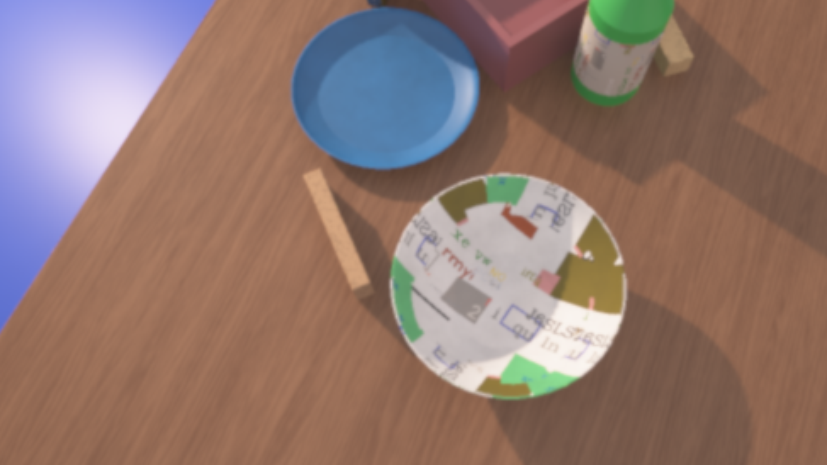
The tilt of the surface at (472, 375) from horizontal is 51 degrees.
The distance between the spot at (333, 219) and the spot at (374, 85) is 0.133 metres.
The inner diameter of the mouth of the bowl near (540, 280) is 0.155 metres.
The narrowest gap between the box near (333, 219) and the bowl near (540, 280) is 0.026 metres.
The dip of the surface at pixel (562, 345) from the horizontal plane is 44 degrees.
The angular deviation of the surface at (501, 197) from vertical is 37 degrees.
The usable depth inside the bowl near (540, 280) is 0.048 metres.
